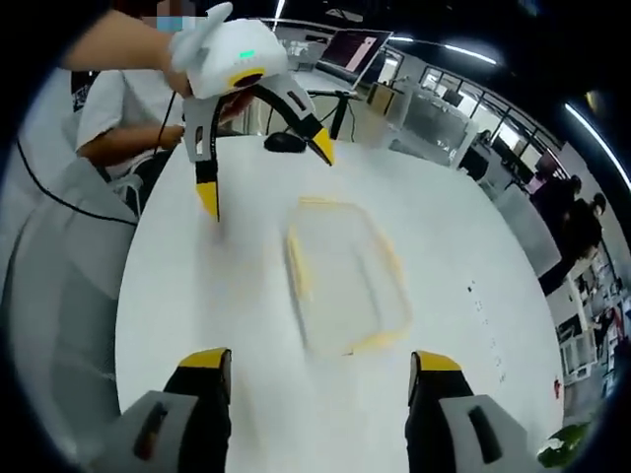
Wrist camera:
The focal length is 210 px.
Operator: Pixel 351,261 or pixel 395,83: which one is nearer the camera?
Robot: pixel 351,261
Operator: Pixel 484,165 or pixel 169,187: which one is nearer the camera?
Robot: pixel 169,187
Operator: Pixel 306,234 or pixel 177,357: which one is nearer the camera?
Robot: pixel 177,357
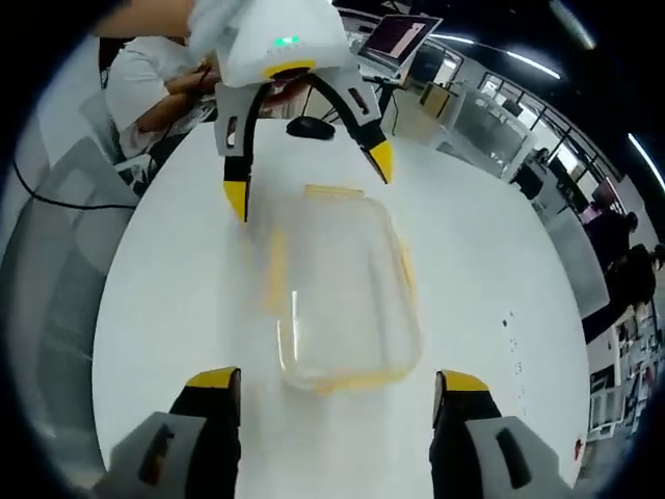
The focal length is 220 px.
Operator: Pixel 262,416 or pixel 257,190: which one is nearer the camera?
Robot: pixel 262,416
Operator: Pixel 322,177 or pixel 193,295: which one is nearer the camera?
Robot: pixel 193,295
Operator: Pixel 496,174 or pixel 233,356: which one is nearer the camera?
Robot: pixel 233,356
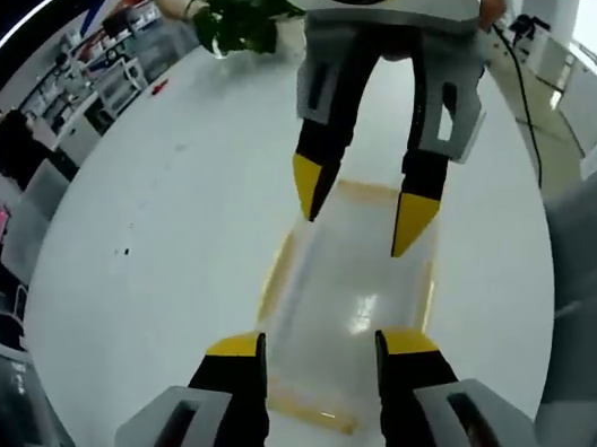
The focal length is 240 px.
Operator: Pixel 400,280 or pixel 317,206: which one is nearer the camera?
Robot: pixel 317,206
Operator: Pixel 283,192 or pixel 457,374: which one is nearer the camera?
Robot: pixel 457,374
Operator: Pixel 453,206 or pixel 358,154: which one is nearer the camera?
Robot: pixel 453,206
